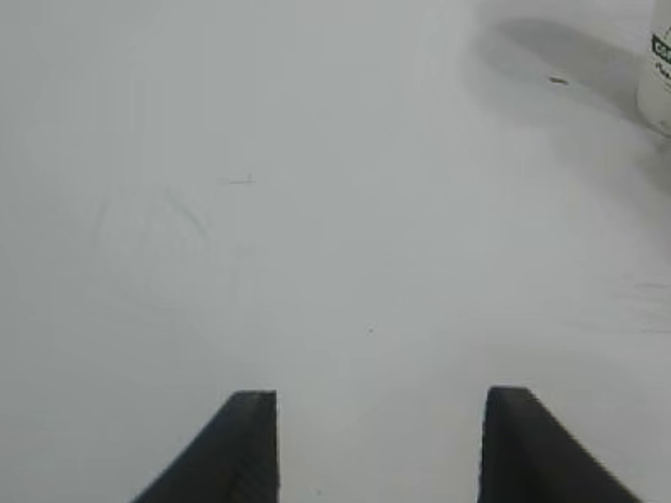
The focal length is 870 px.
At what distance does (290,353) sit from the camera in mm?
406

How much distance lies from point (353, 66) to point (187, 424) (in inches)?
9.22

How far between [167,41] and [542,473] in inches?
18.66

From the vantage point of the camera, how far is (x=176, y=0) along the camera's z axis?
1.793 feet

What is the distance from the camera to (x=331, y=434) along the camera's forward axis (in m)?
0.38

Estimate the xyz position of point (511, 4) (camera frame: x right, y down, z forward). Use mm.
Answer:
(110, -155, 539)

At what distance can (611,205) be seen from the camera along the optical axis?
0.45 metres

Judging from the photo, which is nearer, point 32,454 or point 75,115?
point 32,454

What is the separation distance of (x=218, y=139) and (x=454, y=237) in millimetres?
142

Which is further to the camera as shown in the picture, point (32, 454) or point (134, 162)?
point (134, 162)

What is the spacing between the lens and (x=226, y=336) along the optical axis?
1.351ft

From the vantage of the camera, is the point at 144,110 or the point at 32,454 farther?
the point at 144,110

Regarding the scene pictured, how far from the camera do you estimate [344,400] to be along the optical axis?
0.39 meters

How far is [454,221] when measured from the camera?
1.462ft

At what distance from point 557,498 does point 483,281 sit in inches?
13.43

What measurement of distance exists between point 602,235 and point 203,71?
0.804 feet

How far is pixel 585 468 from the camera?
95 millimetres

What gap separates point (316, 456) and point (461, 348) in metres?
0.08

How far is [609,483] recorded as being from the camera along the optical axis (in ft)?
0.30

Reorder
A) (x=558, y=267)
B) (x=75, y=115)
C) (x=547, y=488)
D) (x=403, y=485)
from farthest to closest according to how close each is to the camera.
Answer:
(x=75, y=115) → (x=558, y=267) → (x=403, y=485) → (x=547, y=488)

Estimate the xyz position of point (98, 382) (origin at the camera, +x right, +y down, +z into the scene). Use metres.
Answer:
(-0.106, 0.059, 0.401)

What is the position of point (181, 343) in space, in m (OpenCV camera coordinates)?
(-0.071, 0.043, 0.411)

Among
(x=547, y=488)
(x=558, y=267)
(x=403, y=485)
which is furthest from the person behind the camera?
(x=558, y=267)
